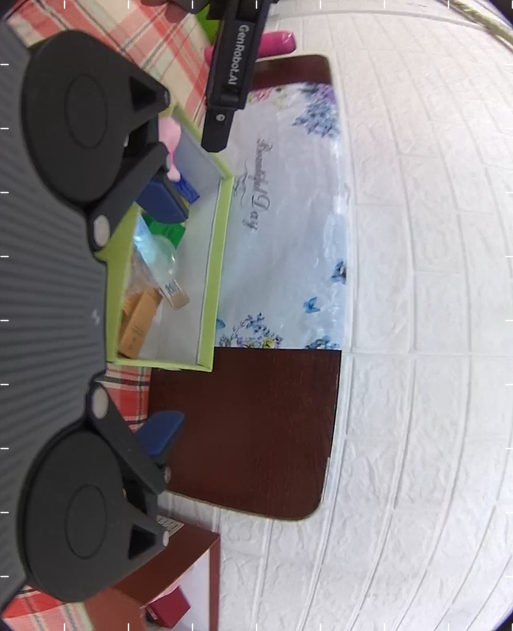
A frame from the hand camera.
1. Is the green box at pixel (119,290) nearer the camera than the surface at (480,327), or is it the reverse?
The green box at pixel (119,290)
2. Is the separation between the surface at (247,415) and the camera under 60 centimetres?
Yes
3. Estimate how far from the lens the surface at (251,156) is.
40.6 centimetres
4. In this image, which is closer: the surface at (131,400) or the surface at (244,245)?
The surface at (131,400)
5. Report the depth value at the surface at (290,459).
30.3 centimetres
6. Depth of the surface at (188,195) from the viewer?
37.5 centimetres
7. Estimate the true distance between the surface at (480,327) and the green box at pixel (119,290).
39.0 centimetres
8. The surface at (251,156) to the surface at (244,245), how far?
15.8 centimetres
